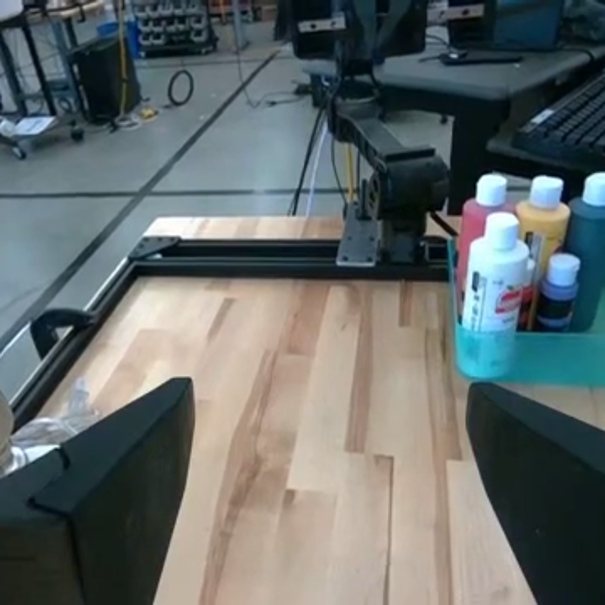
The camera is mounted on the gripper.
[INFO] the white bottle at (496, 284) depth along approach from the jaw tips: 352mm
[INFO] the white bottle at (496, 284) left-right relation to gripper: right
